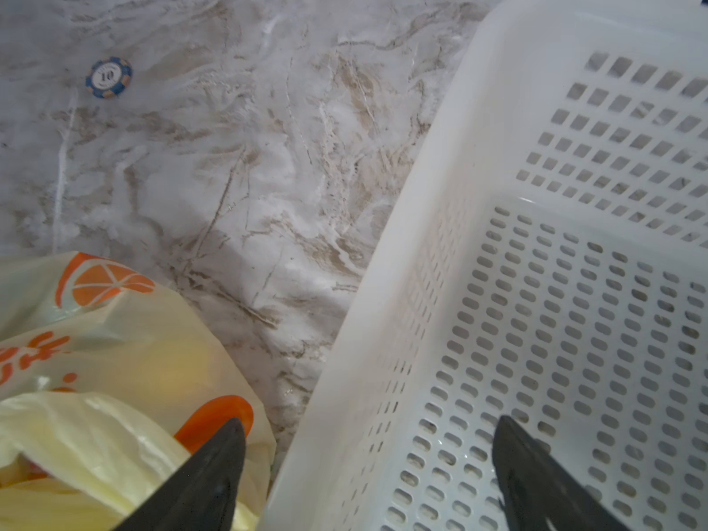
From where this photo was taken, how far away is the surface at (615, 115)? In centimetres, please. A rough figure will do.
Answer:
14
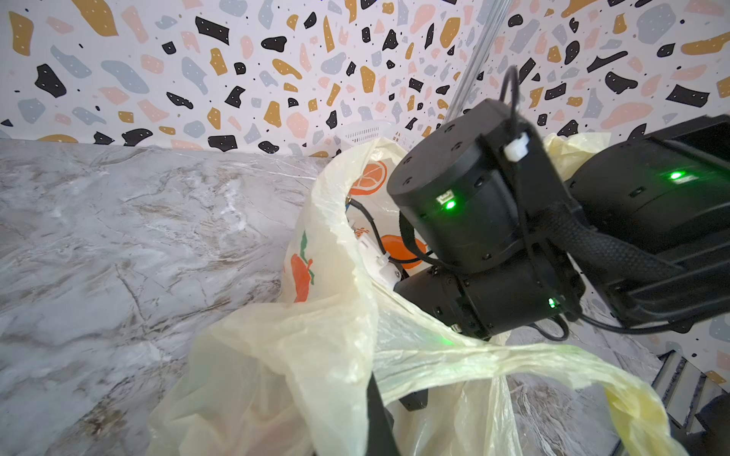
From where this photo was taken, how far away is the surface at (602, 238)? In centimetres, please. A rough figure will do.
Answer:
12
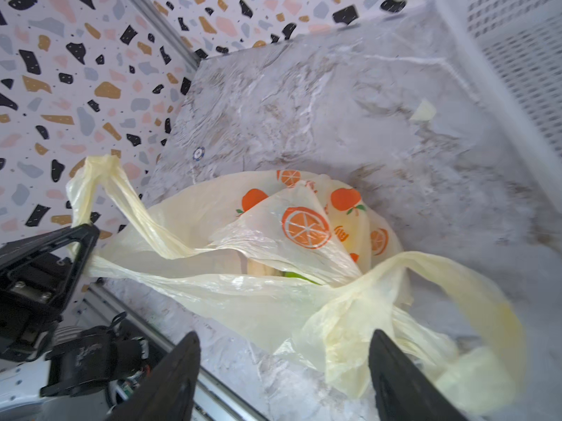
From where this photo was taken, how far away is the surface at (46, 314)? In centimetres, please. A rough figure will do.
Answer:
22
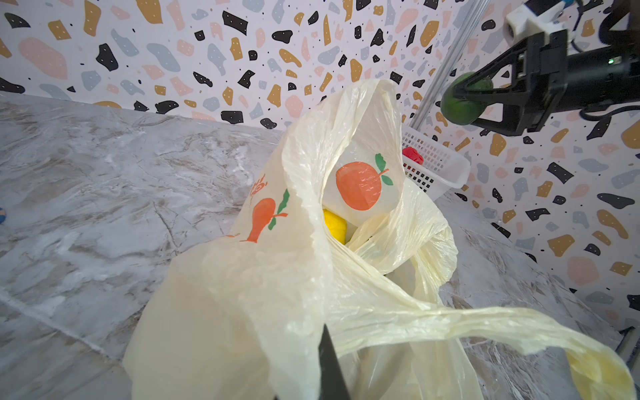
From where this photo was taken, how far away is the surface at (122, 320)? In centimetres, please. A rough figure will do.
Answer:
22
